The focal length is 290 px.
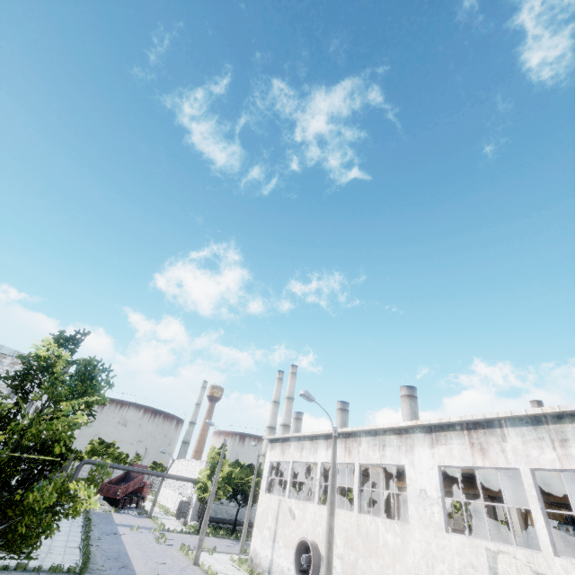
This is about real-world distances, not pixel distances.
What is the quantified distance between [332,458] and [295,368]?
201 ft

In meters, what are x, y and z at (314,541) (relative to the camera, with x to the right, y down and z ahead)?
(1.76, 16.87, 19.11)

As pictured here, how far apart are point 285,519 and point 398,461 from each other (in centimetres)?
1216

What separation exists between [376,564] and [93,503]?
48.0 feet

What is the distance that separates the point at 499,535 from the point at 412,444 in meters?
16.7

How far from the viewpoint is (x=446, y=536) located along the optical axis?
1295cm

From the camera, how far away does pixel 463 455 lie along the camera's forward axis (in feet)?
45.0

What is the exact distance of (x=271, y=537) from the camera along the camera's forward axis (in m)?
23.0

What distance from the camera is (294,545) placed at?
20.6 metres

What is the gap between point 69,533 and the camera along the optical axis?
25.2 m

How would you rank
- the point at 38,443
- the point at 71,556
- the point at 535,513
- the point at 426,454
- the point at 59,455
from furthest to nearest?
the point at 71,556 > the point at 426,454 > the point at 535,513 > the point at 59,455 > the point at 38,443

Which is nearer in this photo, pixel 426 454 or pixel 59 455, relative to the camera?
pixel 59 455

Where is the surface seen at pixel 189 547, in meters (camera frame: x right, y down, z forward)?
(-9.32, 24.65, 27.25)

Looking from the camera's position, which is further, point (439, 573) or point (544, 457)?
point (439, 573)

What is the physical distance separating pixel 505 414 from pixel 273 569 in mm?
20629

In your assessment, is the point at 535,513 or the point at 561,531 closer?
the point at 535,513

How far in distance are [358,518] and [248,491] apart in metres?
27.6

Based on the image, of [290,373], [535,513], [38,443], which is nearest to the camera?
[38,443]

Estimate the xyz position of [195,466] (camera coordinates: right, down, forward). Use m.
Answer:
(-15.63, 30.41, 48.78)

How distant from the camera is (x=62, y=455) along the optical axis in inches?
326

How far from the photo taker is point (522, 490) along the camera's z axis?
25203mm

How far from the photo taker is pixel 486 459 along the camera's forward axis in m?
12.9

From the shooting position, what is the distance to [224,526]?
4306 centimetres
